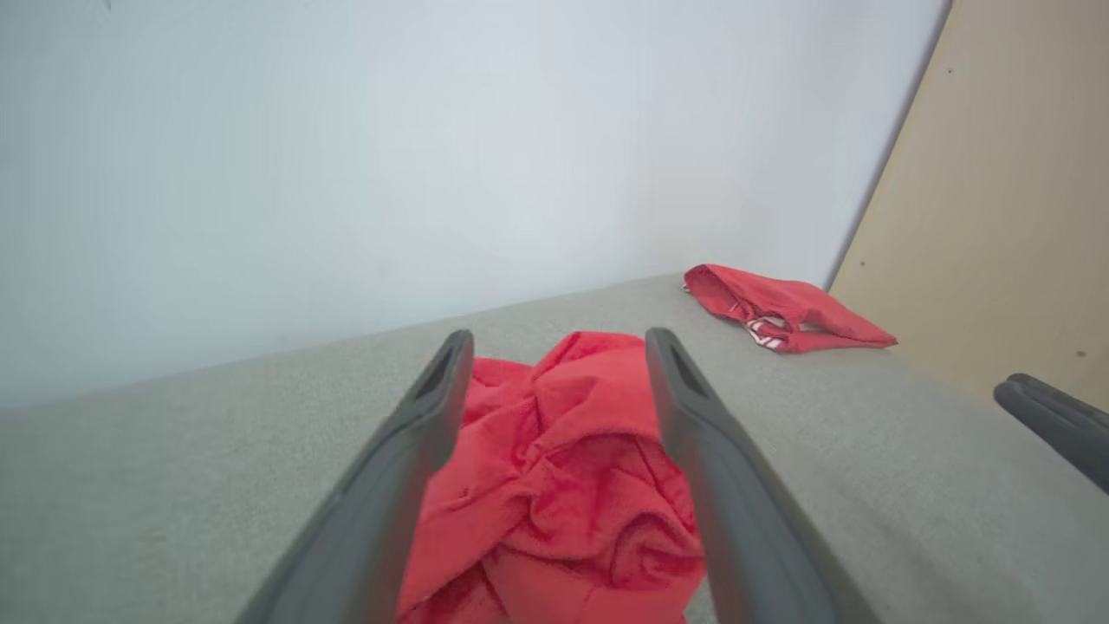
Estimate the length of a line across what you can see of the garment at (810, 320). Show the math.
Real span ≈ 24.1 cm
Edge pixels: (694, 297), (894, 337)
Span in the image = √((894 − 694)² + (337 − 297)²) = 204 px
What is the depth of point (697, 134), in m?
0.686
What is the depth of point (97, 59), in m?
0.304
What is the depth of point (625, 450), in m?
0.170
